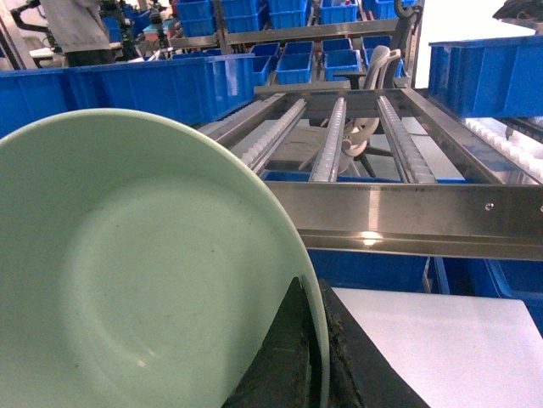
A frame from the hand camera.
Taking depth into account, what's the distance between the green bowl at (128,272) and the white roller rails at (331,140)? I need it in centimeters. Measured in 3D, the distance from the green bowl at (128,272) to the white roller rails at (331,140) is 65.9 cm.
distance from camera to the white roller rails at (331,140)? I need it in centimeters. Looking through the camera, the white roller rails at (331,140) is about 74.0 cm away.
Of the spot at pixel (54,165) and the spot at pixel (204,292), which lies nearer to the camera? In the comparison between the spot at pixel (54,165) and the spot at pixel (204,292), the closer to the camera is the spot at pixel (54,165).
What's the range from the camera to the green bowl at (128,272)? I need it in centimeters. The distance between the lens and the green bowl at (128,272) is 13.0 cm.
If I'm looking through this camera, how far away is the spot at pixel (65,221)? I need it in centimeters. The spot at pixel (65,221) is at a depth of 12.4 cm.
Give me the range from the camera to the spot at pixel (435,192). I need it in centimeters. Looking through the camera, the spot at pixel (435,192) is about 42.4 cm away.
